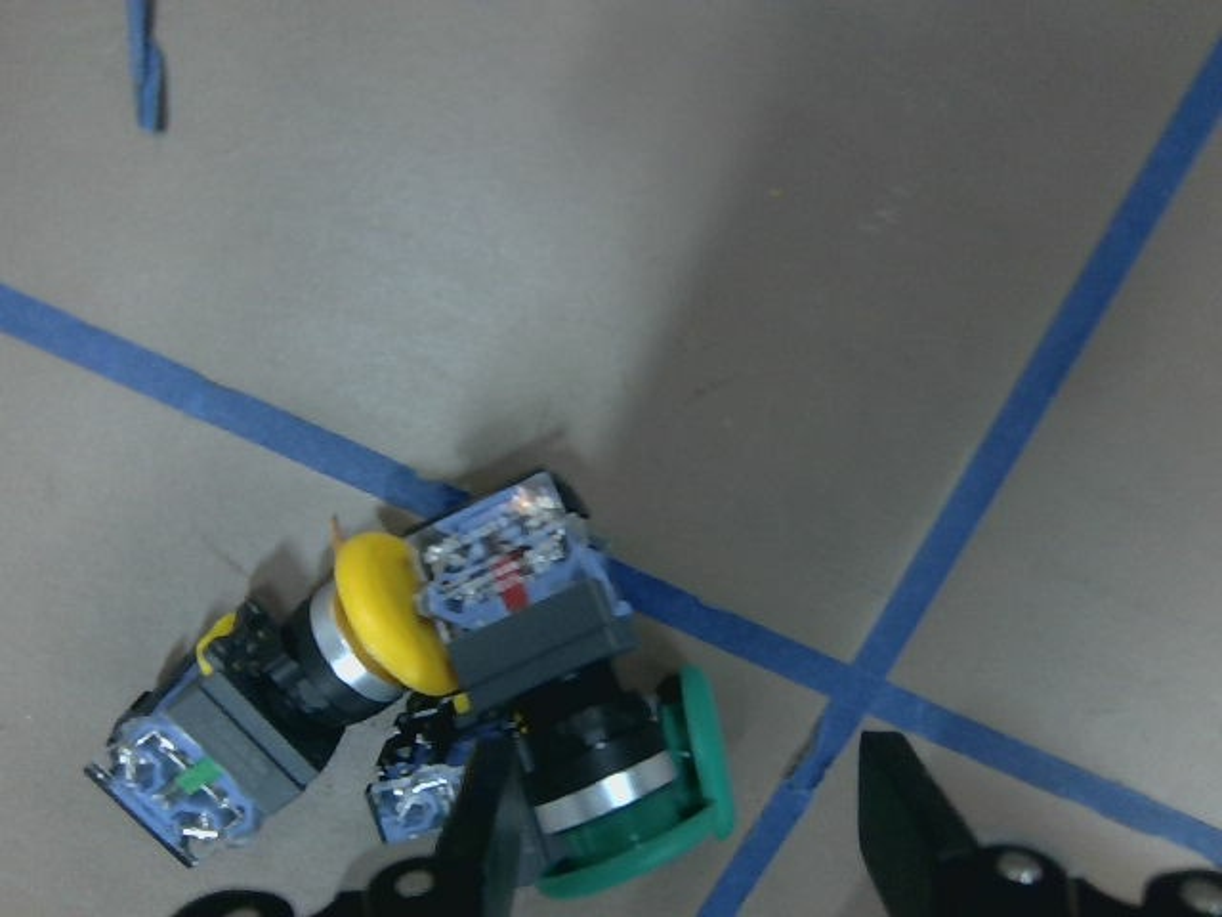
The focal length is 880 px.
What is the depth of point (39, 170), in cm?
18.6
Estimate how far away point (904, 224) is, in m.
0.198
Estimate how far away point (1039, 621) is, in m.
0.226
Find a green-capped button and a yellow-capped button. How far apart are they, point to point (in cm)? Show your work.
Green-capped button: at (621, 791), depth ≈ 17.0 cm
Yellow-capped button: at (384, 612), depth ≈ 17.6 cm
Difference in the image plane ≈ 5.8 cm
Depth difference = 17.6 - 17.0 = 0.6 cm
Distance = √(difference in the image plane² + depth difference²) = √(5.8² + 0.6²) = 5.8 cm
